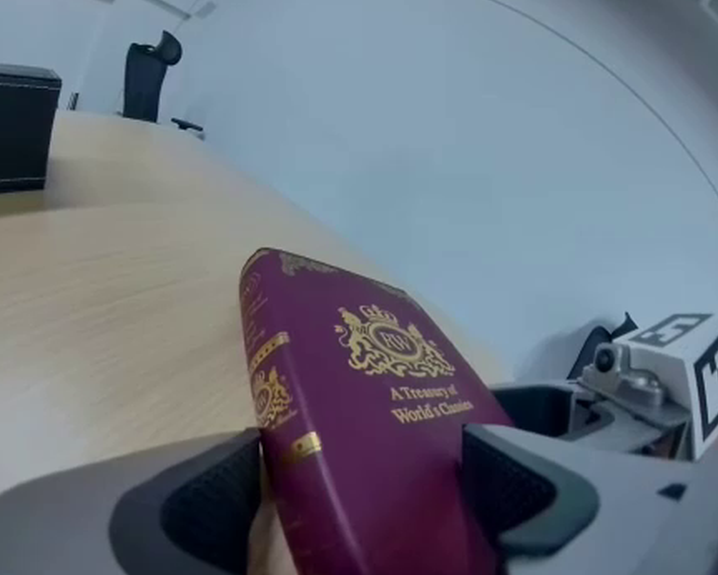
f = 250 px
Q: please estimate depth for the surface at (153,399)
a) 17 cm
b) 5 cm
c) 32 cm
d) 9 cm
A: d) 9 cm
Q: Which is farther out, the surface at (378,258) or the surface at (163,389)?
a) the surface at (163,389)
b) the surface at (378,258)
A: b) the surface at (378,258)
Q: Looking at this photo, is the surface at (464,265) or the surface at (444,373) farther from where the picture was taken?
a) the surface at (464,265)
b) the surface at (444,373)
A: a) the surface at (464,265)
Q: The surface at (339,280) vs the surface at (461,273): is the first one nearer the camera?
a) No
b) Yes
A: b) Yes
